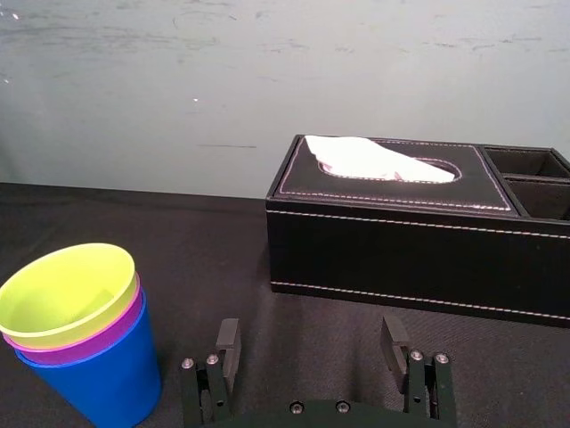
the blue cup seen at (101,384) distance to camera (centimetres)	17.8
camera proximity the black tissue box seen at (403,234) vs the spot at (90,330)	spot at (90,330)
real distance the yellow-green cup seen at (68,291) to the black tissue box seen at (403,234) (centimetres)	21.7
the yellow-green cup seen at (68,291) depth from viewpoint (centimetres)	20.5
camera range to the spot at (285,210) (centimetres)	25.5
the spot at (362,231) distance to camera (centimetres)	25.2
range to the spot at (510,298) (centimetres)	26.1
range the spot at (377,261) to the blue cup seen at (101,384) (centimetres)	19.2
